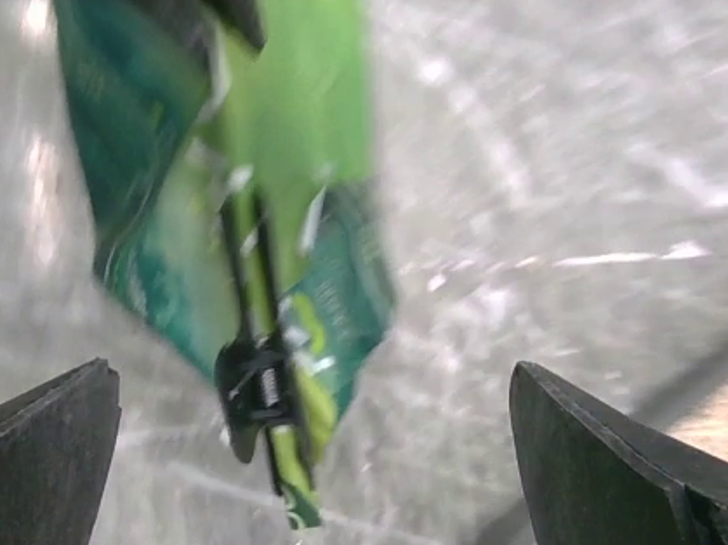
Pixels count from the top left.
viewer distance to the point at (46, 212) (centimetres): 34.4
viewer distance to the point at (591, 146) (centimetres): 41.6
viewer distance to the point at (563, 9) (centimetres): 42.0
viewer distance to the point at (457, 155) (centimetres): 39.6
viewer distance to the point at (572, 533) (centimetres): 10.9
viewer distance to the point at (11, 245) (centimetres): 33.9
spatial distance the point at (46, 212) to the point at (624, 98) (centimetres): 34.0
